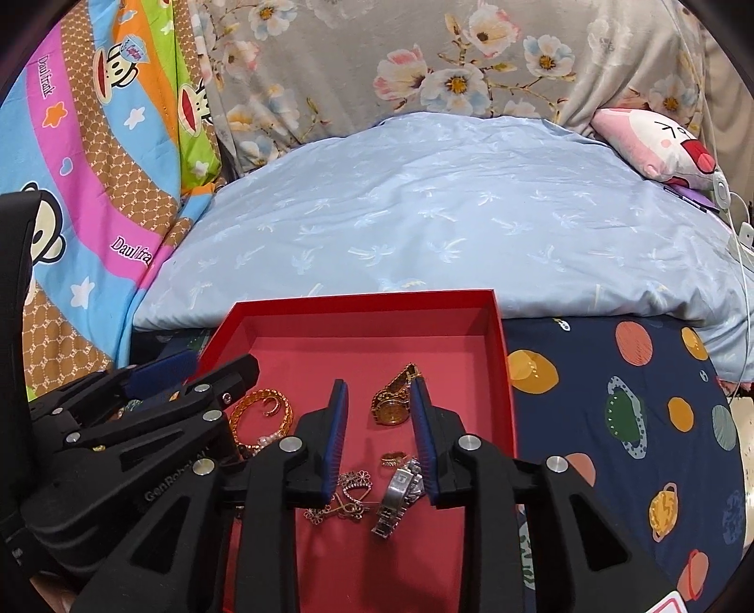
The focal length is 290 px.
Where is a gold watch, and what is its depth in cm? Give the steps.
Position in the image: (394, 401)
Endpoints: (386, 426), (399, 373)
Apparent size = √((399 - 386)² + (426 - 373)²) = 55 px
Real size ≈ 4.0 cm
Distance = focal length · real size / apparent size = 290 · 4.0 / 55 = 21.1 cm
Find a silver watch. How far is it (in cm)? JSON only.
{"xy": [398, 495], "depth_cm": 14.0}
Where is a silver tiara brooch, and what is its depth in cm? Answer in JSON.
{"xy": [347, 495], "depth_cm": 16.1}
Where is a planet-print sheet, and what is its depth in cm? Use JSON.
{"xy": [613, 401], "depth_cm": 16.3}
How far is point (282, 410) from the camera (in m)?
0.22
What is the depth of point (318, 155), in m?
0.75
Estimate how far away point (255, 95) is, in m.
0.71
